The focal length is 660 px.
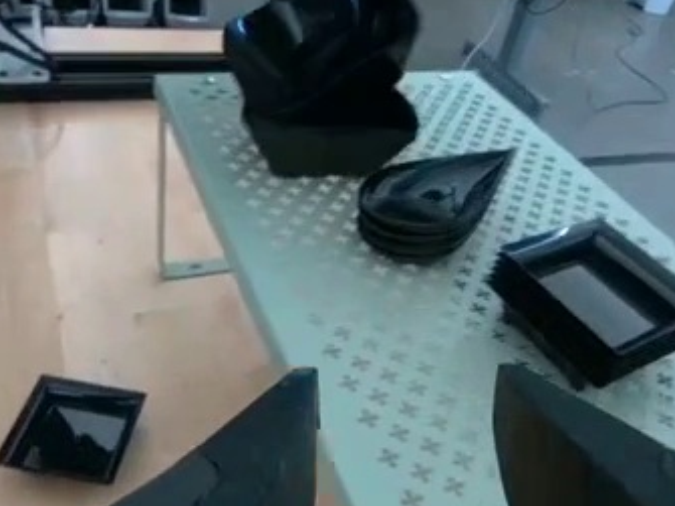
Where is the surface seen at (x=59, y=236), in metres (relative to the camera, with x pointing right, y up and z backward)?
(-0.209, 0.012, -0.488)

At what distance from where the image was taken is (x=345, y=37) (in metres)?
0.331

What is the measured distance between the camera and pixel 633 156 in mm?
2819

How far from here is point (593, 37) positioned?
4029 mm

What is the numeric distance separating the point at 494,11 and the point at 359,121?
410.3 cm

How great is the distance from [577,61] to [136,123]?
348.4cm

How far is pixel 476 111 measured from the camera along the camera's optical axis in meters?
0.434

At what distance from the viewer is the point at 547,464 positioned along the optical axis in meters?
0.082

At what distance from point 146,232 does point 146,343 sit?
11.9cm

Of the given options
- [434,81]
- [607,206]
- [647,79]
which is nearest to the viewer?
[607,206]

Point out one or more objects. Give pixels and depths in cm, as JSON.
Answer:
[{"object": "square plate", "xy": [601, 299], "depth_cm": 24.4}, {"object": "teardrop plates", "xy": [430, 202], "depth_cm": 29.4}]

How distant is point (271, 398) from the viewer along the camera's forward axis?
3.56 inches

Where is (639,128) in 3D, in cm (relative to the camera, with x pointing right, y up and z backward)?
(141.3, 58.1, -306.0)

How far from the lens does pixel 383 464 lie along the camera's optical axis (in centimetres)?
20.9

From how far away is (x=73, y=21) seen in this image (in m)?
2.114

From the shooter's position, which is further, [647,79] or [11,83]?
[647,79]

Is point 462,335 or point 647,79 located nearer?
point 462,335

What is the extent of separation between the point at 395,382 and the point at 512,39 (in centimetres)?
314.7
